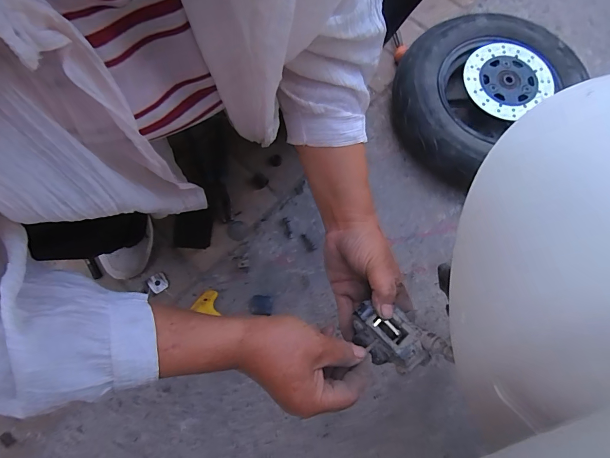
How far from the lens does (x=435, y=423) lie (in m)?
0.555

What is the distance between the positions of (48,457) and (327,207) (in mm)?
557

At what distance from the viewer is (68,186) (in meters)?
0.228

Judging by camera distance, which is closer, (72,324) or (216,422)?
(72,324)

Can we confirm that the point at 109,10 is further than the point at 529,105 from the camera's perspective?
No

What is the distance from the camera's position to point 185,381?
545 millimetres

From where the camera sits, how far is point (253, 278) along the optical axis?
60.0 cm

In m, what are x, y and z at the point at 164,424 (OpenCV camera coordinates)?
(-0.221, 0.305, 0.527)

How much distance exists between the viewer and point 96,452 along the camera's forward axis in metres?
0.508

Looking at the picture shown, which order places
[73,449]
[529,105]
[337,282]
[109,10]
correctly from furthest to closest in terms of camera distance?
[529,105]
[73,449]
[337,282]
[109,10]

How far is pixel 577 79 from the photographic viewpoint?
648 mm

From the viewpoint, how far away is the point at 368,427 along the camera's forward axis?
55.0 cm

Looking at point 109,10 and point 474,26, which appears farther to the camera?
point 474,26

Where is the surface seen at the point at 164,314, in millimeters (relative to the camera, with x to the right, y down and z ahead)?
(-113, 69, 272)

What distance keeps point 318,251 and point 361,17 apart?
0.394 meters

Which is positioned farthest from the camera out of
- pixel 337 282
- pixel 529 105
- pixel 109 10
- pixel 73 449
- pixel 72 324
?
pixel 529 105

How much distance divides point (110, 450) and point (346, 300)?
446 millimetres

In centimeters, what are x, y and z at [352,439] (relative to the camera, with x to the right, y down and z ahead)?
(7.4, 32.9, 54.3)

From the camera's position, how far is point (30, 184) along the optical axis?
0.663 feet

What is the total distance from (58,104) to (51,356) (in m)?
0.161

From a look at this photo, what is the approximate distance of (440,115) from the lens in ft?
2.004

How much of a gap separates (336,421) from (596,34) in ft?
3.186

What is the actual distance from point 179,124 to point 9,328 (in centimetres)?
18.7
